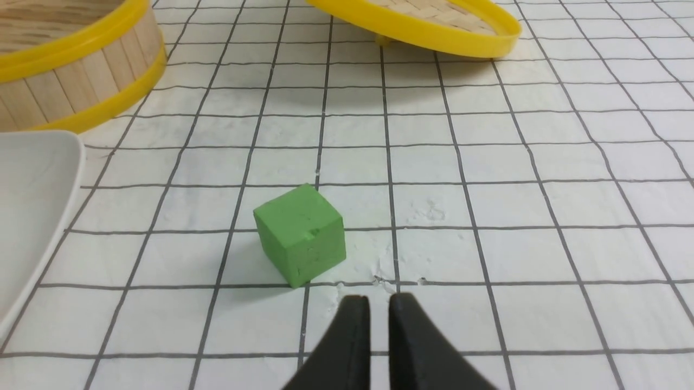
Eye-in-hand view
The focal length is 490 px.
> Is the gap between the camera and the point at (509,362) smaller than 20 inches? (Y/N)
Y
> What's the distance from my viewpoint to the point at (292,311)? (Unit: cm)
about 25.1 centimeters
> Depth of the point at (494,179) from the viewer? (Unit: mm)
about 321 millimeters
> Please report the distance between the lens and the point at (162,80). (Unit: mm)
about 422 millimeters
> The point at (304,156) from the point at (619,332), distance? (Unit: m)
about 0.216 meters
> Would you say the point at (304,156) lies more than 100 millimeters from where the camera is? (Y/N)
Y
